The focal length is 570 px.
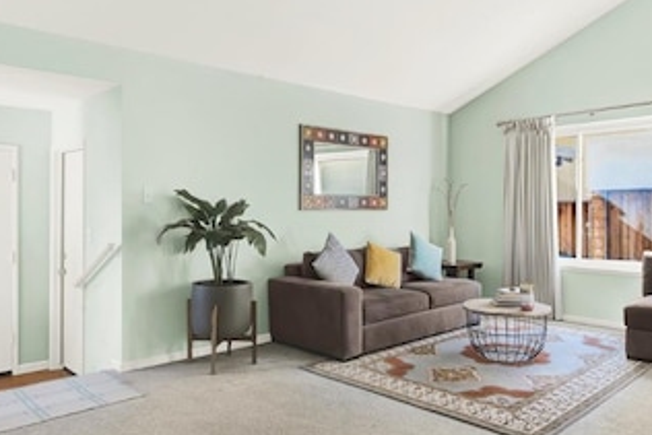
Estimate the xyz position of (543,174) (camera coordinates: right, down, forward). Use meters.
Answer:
(2.36, -0.47, 6.15)

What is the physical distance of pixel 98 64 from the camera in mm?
4166

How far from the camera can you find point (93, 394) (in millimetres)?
3843

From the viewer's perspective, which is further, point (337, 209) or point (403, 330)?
point (337, 209)

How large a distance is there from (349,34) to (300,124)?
1.04 meters

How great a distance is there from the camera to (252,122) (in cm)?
514

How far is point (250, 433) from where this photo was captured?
3.16 m

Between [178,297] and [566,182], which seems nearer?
[178,297]

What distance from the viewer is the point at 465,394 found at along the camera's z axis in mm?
3676

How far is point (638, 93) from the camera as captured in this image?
5.50 meters

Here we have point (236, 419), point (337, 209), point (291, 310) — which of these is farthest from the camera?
point (337, 209)

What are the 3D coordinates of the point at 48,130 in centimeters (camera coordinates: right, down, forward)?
(-256, -81, 532)

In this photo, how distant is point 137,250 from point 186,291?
0.56 meters

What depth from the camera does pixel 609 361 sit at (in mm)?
4441

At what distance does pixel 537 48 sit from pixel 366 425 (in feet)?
14.9

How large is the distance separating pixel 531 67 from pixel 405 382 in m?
4.08

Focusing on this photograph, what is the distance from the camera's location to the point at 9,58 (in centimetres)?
374

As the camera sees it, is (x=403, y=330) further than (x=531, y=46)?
No

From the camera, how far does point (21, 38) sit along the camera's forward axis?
12.4ft

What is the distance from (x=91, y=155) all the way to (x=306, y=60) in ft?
6.56

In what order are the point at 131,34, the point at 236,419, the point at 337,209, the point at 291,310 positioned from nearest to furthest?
the point at 236,419
the point at 131,34
the point at 291,310
the point at 337,209

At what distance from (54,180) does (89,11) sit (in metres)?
2.06

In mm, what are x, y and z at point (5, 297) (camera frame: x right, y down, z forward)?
(-2820, 703, 5100)
